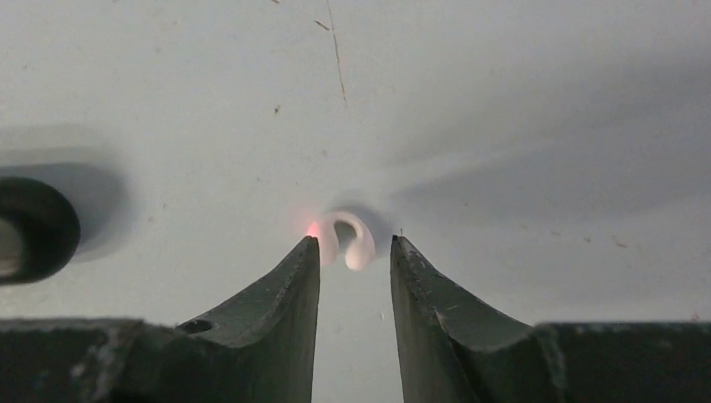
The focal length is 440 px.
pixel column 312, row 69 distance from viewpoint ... 6.4 inches
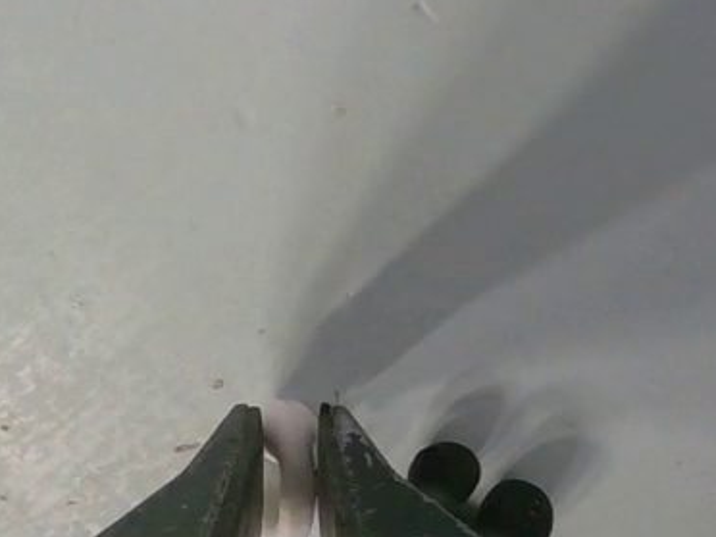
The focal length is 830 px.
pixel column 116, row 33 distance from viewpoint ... 5.4 inches
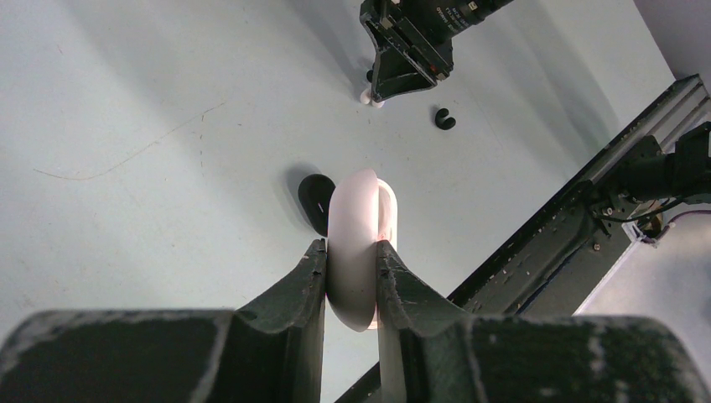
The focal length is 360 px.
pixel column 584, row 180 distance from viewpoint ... 20.7 inches
